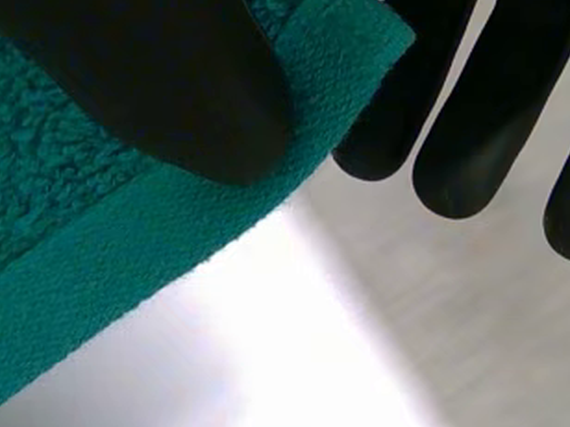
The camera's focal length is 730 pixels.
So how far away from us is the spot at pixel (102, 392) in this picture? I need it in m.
Approx. 0.385 metres.
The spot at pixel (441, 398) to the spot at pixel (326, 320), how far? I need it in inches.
Approx. 5.1 inches.
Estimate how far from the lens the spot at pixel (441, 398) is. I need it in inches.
Approx. 24.6 inches.
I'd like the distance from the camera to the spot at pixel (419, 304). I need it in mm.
Approx. 613 millimetres.
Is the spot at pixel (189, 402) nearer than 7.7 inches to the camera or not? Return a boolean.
False
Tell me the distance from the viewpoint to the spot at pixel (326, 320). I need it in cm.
Approx. 59.6 centimetres.
